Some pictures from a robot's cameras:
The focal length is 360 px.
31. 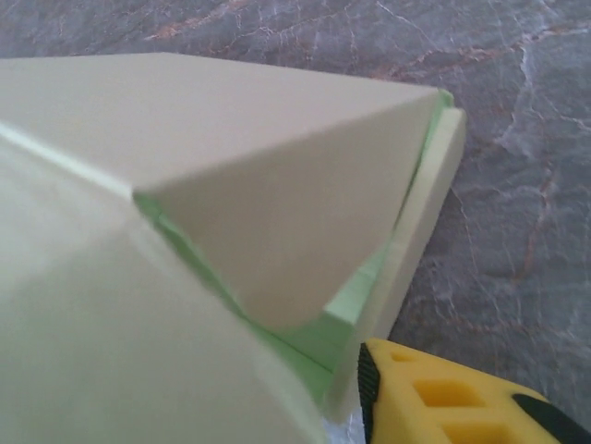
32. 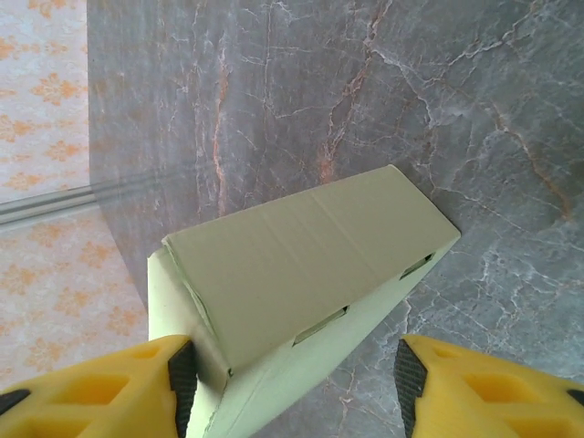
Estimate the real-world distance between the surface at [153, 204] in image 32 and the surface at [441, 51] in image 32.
361 mm

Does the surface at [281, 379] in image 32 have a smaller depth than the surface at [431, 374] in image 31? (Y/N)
N

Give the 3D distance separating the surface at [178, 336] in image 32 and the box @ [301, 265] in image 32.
37 mm

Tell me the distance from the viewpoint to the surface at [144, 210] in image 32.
445 mm

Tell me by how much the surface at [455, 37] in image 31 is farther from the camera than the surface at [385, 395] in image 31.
82 mm

